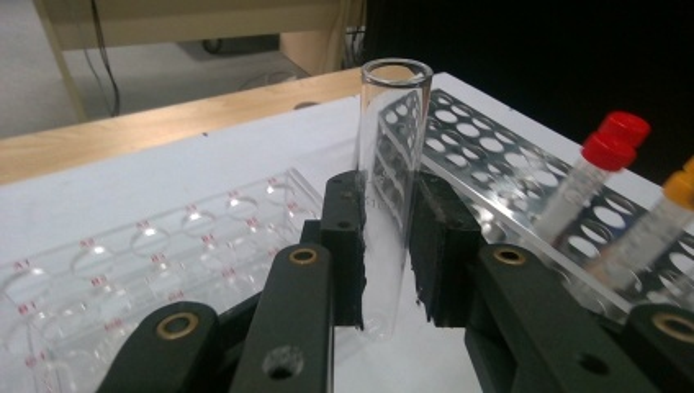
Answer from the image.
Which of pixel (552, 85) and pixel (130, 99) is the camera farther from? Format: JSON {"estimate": "pixel (130, 99)"}
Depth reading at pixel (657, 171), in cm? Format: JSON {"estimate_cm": 82.9}
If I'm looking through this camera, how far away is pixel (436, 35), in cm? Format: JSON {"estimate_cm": 122.3}
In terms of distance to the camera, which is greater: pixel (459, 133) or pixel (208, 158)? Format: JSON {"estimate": "pixel (208, 158)"}
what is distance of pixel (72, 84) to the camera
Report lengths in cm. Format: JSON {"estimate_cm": 128.8}
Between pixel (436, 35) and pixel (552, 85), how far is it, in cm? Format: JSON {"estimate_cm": 44.3}
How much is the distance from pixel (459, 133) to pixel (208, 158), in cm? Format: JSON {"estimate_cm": 22.6}
